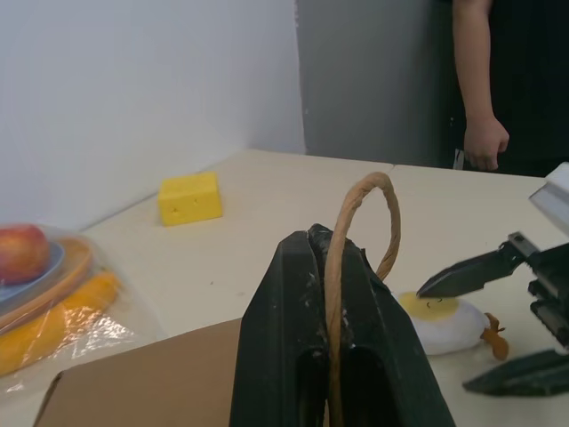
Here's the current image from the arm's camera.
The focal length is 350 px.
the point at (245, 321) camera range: 0.064 meters
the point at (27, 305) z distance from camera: 0.325 meters
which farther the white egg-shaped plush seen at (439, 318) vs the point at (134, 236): the point at (134, 236)
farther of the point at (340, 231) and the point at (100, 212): the point at (100, 212)
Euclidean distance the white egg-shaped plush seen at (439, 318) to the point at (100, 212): 0.543 meters
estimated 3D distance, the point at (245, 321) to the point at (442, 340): 0.261 meters
